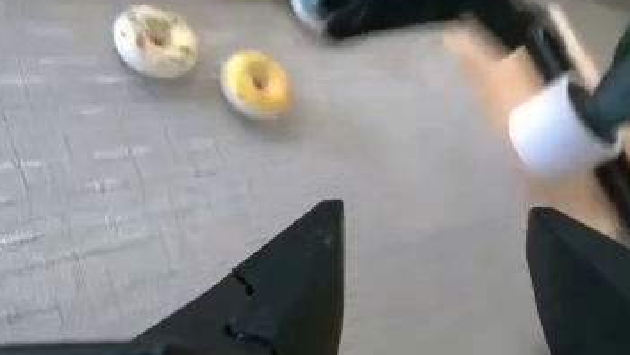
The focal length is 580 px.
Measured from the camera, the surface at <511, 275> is 49 centimetres away.
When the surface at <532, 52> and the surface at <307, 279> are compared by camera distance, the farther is the surface at <532, 52>.
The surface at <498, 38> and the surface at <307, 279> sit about 24 centimetres from each other.
